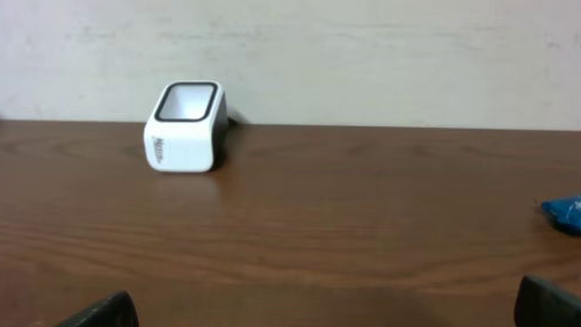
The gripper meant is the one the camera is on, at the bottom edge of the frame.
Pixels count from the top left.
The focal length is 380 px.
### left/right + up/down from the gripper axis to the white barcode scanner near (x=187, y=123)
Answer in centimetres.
It's 16.1 centimetres to the left and 5.6 centimetres down in the gripper's frame.

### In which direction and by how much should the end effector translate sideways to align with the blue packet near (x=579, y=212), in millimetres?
250 millimetres to the right, more or less.

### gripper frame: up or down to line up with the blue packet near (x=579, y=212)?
To aim directly at the blue packet near (x=579, y=212), the end effector must shift, in its own frame, down.

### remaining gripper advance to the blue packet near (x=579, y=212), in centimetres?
The blue packet near (x=579, y=212): 24.3 centimetres.

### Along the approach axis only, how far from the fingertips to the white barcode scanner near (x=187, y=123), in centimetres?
Something like 37.5 centimetres.

